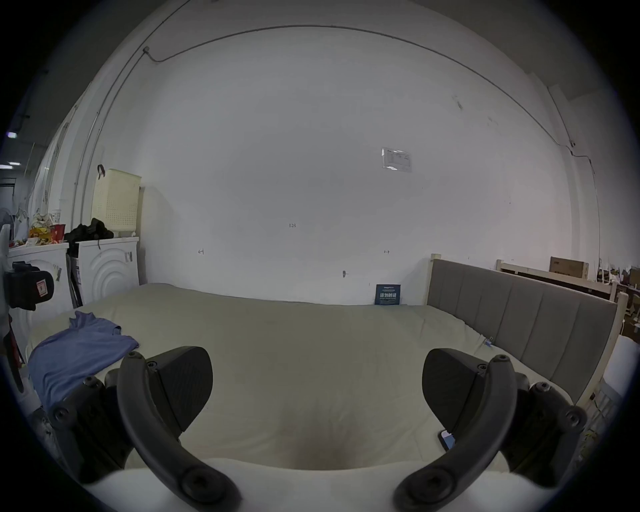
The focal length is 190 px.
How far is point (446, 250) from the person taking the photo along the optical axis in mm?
1177

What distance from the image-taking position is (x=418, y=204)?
3.765ft

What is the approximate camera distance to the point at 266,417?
307 mm

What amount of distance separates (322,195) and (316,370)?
0.956 metres

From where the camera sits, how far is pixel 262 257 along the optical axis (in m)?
1.152

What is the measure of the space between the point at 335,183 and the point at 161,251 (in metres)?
1.388

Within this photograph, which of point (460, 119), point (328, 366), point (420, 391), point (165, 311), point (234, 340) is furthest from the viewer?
point (460, 119)

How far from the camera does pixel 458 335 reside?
0.612 m

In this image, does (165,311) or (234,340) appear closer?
(234,340)

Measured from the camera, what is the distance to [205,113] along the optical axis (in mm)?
1035

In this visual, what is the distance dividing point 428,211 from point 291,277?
1.032 metres

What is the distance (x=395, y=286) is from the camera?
1.190 metres

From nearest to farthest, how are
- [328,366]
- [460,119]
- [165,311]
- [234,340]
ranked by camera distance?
[328,366] → [234,340] → [165,311] → [460,119]

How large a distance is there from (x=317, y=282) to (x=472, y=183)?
146.5 centimetres

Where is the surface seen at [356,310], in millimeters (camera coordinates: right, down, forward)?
(205, 300, 1021)

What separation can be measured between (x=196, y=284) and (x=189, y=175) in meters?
0.790

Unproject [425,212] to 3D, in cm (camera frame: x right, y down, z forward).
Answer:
(72.3, -30.0, 115.3)

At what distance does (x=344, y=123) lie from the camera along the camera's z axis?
108.5 centimetres

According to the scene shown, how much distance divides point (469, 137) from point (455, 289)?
136.7 centimetres

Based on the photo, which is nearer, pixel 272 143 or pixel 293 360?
pixel 293 360

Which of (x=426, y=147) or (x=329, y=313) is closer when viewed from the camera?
(x=329, y=313)

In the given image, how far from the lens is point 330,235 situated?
1153 millimetres

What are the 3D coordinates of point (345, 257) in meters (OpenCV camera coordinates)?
(0.159, 0.004, 1.167)
